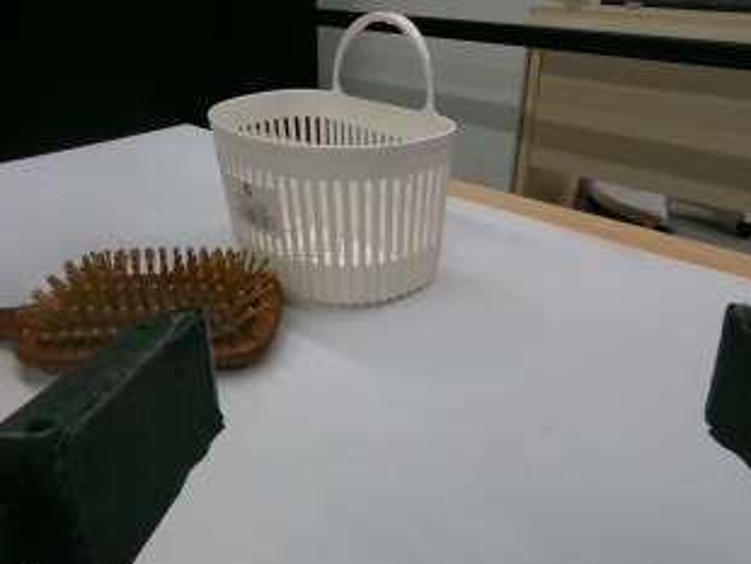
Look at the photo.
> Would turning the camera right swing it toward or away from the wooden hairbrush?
Away from
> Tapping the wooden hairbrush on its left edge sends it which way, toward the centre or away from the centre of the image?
Toward the centre
